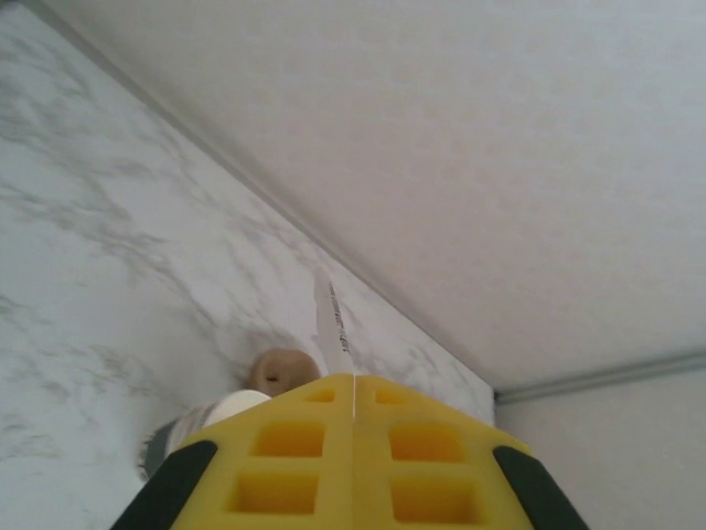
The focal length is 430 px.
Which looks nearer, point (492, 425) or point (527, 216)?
point (527, 216)

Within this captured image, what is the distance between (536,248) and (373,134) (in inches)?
13.10

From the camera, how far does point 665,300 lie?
74.7cm

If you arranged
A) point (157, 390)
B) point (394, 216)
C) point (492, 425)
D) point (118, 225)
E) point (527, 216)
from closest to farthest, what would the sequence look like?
point (157, 390)
point (118, 225)
point (527, 216)
point (394, 216)
point (492, 425)

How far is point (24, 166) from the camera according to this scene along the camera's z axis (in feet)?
1.515

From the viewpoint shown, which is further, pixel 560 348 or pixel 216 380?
pixel 560 348

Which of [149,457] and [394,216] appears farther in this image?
[394,216]

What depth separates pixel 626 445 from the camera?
33.37 inches

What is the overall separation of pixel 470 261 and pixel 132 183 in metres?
0.544

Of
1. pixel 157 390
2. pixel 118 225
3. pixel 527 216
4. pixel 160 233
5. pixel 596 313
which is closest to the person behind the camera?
pixel 157 390

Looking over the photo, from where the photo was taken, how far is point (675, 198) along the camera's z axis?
592 millimetres

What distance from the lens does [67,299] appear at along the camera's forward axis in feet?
1.462

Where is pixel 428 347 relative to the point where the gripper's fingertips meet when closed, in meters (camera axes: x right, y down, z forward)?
(0.161, 0.147, 0.814)

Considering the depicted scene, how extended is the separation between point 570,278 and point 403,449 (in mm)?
774

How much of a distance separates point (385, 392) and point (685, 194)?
68.7 centimetres

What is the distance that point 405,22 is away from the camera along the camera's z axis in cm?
49.5

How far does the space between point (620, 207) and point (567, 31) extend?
0.904 ft

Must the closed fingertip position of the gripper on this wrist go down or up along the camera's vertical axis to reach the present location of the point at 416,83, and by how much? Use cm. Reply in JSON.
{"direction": "up", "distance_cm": 25.7}

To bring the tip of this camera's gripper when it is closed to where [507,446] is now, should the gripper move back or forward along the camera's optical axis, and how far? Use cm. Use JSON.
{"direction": "back", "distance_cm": 3.2}

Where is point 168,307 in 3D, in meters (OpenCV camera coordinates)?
(-0.223, 0.054, 0.523)

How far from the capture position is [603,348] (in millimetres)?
885

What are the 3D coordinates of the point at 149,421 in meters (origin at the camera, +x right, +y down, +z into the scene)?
(-0.217, 0.169, 0.459)

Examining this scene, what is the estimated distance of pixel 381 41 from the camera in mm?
515

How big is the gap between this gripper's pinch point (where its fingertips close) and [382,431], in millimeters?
27

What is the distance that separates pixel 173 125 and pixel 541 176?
1.759ft

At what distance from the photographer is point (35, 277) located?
0.431m

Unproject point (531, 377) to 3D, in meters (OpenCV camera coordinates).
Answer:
(0.425, 0.270, 1.018)
